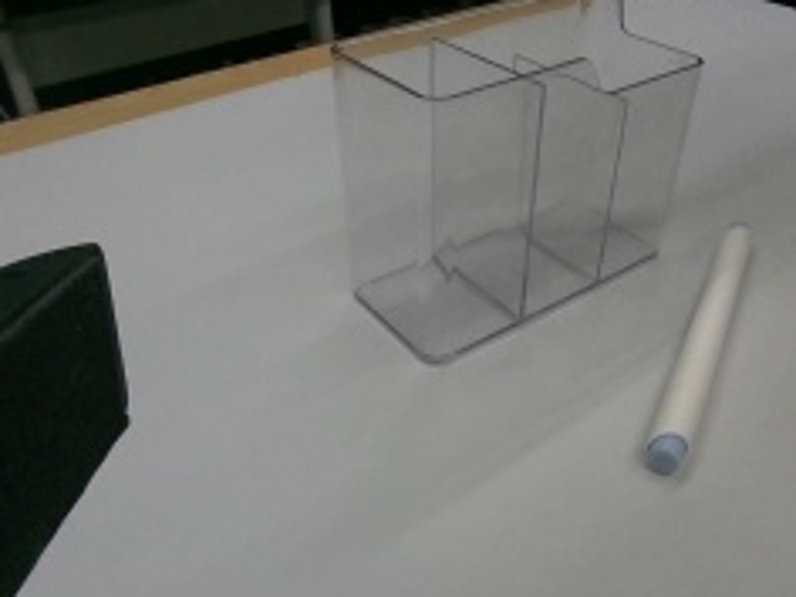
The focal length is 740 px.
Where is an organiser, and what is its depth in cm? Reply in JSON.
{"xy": [514, 109], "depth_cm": 22.6}
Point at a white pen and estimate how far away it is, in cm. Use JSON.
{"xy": [693, 379], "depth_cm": 24.7}
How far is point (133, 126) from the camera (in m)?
0.448
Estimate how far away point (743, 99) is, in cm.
46.8
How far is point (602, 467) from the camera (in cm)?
23.3
